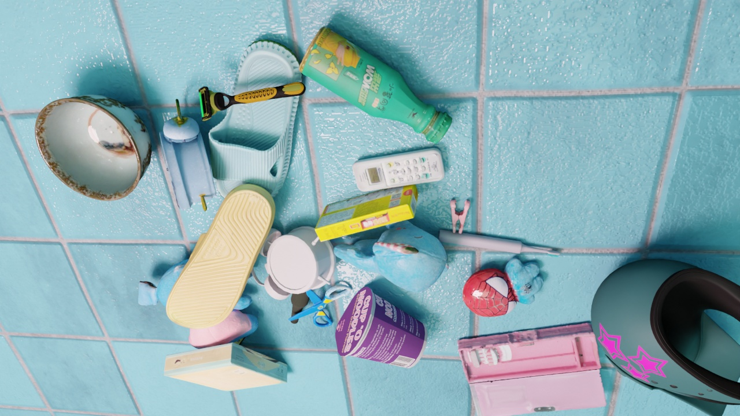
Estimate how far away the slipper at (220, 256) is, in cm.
83.8
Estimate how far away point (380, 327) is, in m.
0.85
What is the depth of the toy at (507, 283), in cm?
84.9
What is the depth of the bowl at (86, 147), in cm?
79.3
